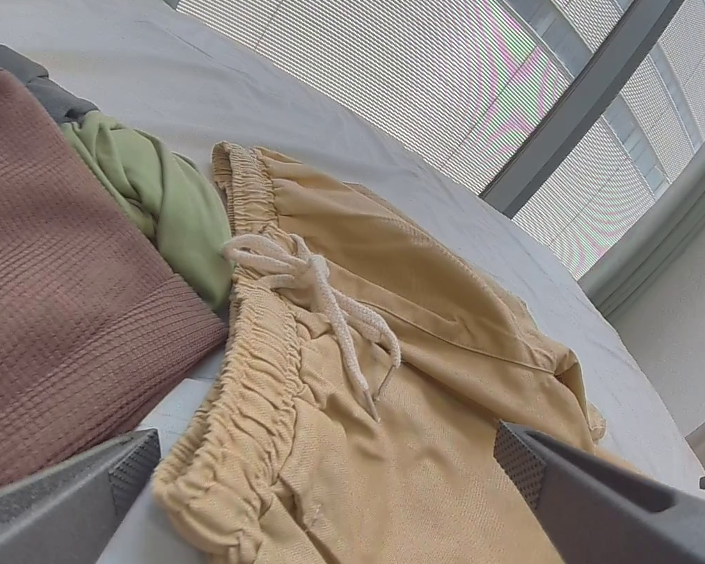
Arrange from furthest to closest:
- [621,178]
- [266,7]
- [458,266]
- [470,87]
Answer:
[621,178] > [470,87] > [266,7] > [458,266]

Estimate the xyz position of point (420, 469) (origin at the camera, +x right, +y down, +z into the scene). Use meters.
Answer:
(0.038, 0.102, 0.185)

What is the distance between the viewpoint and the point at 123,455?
0.224ft

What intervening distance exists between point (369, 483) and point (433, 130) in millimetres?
1293

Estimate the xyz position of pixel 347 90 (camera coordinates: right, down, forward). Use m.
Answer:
(-0.008, -0.624, 1.084)

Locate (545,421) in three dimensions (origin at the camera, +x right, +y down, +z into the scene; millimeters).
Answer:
(140, 102, 239)

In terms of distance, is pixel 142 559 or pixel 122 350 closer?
pixel 142 559

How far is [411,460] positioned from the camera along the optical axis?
0.608 ft

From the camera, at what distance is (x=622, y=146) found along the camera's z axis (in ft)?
4.245

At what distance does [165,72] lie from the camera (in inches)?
13.84

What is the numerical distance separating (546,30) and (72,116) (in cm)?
149.4

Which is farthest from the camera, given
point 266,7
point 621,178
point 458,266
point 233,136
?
point 621,178

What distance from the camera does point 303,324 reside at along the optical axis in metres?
0.160

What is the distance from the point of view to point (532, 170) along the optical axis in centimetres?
129.8

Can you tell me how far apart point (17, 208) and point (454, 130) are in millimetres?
1370

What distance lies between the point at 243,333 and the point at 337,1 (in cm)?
115.0

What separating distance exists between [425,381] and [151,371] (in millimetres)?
168

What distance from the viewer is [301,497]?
103 mm

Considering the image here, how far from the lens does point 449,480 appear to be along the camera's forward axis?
0.635ft

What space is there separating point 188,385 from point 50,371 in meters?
0.049

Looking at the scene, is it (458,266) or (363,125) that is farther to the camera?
(363,125)

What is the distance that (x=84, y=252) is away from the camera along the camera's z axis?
0.106 meters
